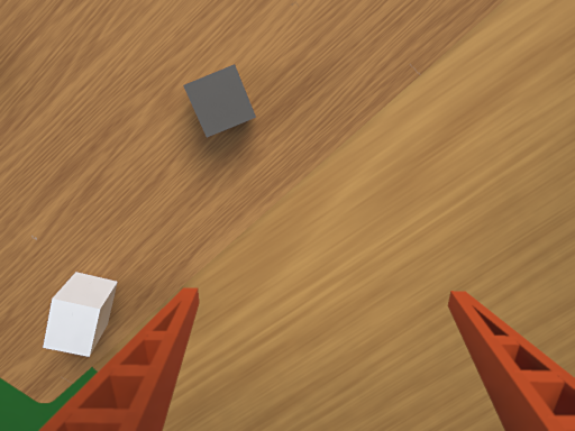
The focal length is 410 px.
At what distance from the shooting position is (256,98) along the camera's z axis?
25.0 centimetres

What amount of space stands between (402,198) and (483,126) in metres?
0.07

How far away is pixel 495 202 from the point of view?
29.0 cm

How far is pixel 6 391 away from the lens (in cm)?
113.8

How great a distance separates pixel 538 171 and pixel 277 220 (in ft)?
0.61

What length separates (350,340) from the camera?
12.35 inches

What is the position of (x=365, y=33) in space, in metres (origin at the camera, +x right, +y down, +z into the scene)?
(0.047, -0.109, 0.245)

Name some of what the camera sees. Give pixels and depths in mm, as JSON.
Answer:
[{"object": "block", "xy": [220, 100], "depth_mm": 220}]

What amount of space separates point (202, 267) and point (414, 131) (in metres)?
0.17

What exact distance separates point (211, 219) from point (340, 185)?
0.292ft

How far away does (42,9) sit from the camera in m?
0.22

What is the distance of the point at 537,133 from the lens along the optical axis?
0.910 feet

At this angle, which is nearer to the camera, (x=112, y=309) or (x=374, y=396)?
(x=112, y=309)

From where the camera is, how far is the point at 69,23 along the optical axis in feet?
0.75

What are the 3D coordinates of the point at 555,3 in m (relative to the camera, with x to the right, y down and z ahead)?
(0.166, -0.131, 0.253)

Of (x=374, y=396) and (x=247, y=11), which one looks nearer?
(x=247, y=11)

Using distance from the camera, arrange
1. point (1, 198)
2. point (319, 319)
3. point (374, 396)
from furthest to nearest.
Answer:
point (374, 396)
point (319, 319)
point (1, 198)

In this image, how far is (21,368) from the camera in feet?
0.95
